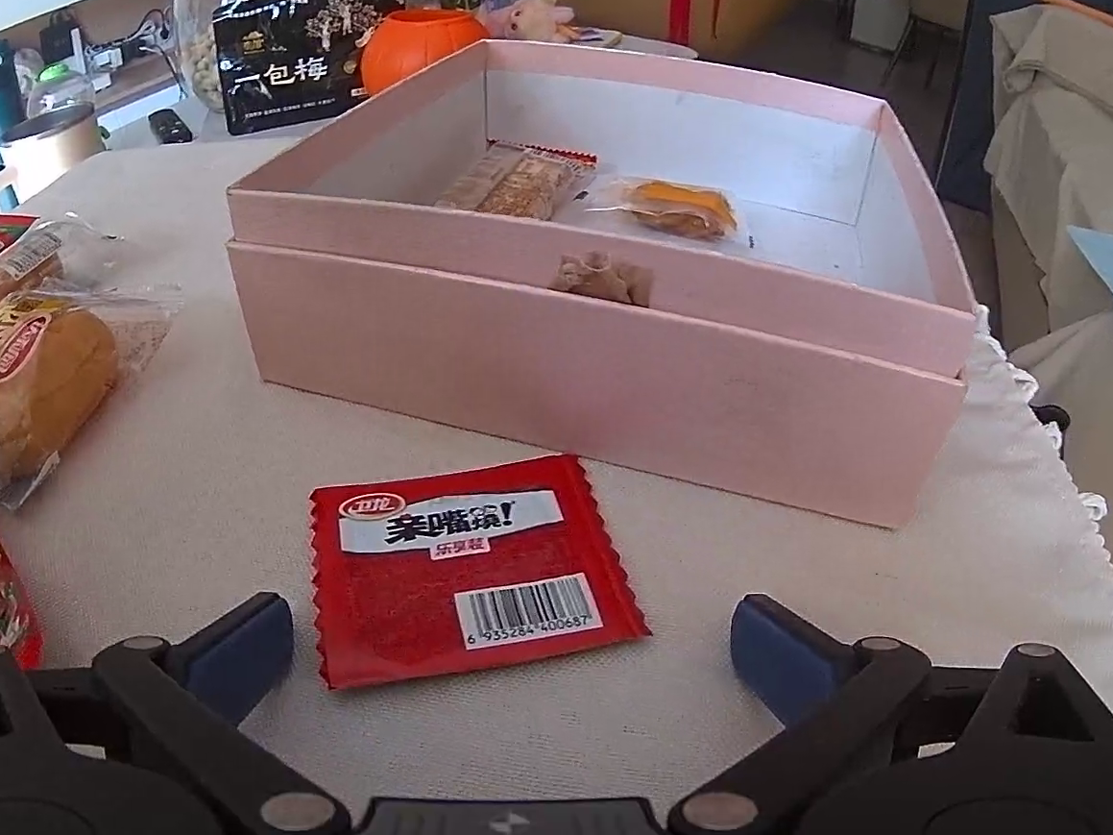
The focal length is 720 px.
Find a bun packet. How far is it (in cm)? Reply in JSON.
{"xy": [30, 380], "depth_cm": 18.4}
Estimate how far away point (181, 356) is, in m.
0.237
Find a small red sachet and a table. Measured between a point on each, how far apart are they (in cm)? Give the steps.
Small red sachet: at (476, 568), depth ≈ 16.7 cm
Table: at (692, 515), depth ≈ 18.3 cm
Gap across the image ≈ 5.7 cm
Depth gap = 18.3 − 16.7 = 1.6 cm
Total distance = √(gap across the image² + depth gap²) = √(5.7² + 1.6²) = 5.9 cm
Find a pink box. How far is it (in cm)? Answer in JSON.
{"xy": [596, 380], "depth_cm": 18.2}
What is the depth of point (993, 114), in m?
1.418
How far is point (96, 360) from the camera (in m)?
0.209
